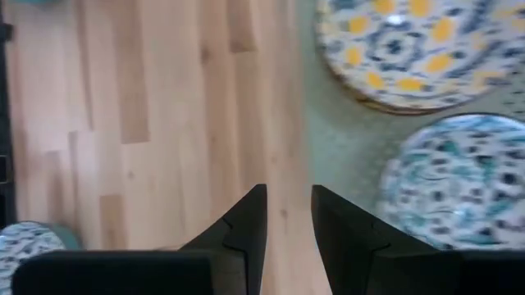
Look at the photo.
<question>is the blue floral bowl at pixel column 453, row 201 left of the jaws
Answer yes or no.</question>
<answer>no</answer>
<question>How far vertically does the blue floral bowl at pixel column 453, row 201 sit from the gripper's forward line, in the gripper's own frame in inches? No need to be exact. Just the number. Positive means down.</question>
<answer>+4</answer>
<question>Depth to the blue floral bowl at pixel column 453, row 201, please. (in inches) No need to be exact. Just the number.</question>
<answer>12</answer>
